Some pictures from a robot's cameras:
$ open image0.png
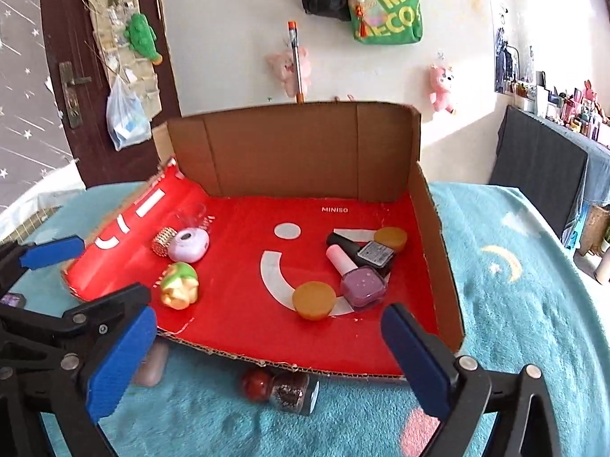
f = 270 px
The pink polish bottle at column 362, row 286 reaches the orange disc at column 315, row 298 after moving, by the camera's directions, 4 cm to the left, 1 cm down and 0 cm forward.
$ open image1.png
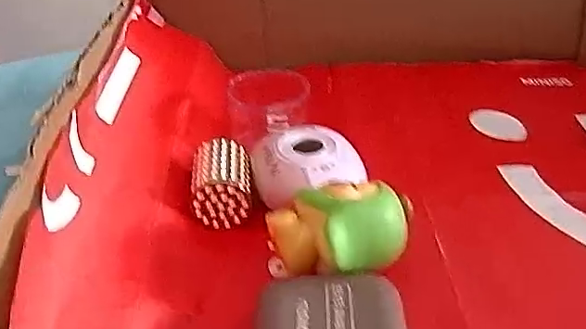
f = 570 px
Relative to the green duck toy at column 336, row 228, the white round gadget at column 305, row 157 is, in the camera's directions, 2 cm to the left, 3 cm up and 5 cm forward.
